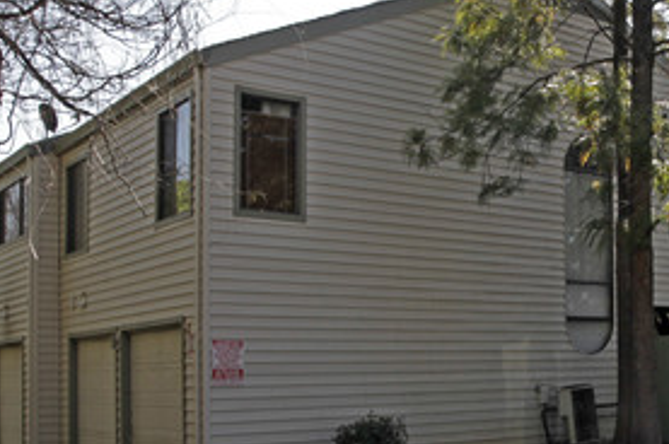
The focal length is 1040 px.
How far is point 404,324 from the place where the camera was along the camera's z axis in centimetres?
1444

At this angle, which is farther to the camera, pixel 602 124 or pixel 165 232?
pixel 165 232

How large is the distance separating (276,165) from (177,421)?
3562 mm

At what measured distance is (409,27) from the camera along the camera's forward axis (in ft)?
49.3

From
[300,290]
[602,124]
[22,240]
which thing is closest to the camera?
[602,124]

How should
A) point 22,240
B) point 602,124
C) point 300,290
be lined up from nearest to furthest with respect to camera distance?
point 602,124 → point 300,290 → point 22,240

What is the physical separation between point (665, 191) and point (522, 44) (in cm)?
269

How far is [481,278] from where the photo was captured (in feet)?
50.2

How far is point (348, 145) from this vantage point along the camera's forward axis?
563 inches

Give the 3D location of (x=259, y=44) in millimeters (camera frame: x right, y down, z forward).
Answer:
(-926, -2274, 13619)

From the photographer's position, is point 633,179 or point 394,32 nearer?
point 633,179

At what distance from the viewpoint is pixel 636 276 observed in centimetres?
1226

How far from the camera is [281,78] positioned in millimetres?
13842

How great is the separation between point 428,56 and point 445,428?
17.7 feet

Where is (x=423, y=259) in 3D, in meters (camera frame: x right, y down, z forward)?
(1.28, 0.54, 14.75)

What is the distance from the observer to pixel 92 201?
17.3 metres

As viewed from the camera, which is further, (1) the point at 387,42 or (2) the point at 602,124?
(1) the point at 387,42

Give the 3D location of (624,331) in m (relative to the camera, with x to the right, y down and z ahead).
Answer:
(3.68, 1.40, 12.80)

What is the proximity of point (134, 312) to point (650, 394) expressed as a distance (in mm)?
7373

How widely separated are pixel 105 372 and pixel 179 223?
426 cm

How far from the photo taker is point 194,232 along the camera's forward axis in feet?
43.6

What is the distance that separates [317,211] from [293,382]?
226 centimetres

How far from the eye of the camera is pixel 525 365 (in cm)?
1552
